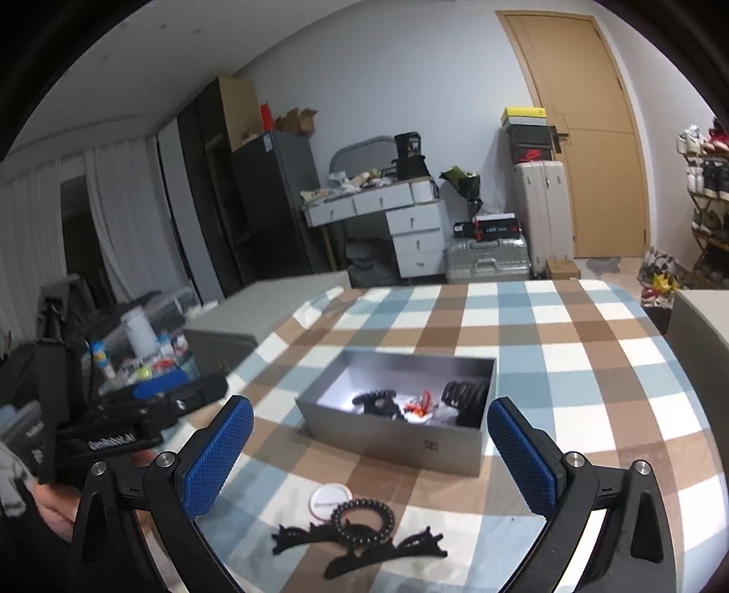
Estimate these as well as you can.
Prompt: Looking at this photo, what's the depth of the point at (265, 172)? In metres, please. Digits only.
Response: 1.84

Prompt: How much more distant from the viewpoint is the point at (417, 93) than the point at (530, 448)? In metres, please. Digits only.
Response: 1.54

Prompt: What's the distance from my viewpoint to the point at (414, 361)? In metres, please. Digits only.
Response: 0.30

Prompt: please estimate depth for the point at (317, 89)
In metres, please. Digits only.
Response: 1.82

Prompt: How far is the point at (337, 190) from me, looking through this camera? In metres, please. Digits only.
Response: 1.83

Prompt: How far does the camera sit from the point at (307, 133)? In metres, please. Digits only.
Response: 2.01

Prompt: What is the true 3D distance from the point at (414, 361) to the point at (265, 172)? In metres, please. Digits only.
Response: 2.11

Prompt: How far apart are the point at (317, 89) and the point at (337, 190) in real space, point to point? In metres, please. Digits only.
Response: 1.11

